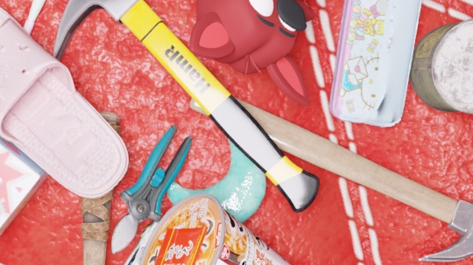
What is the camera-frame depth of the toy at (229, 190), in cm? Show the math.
Edge pixels: (171, 203), (242, 152)
Physical size parallel to the image plane ≈ 9.0 cm
Size in pixels = √((242 - 171)² + (203 - 152)²) = 87 px
Focal length ≈ 800 px
Depth = focal length · physical size / size in pixels = 800 · 9.0 / 87 = 82.8 cm
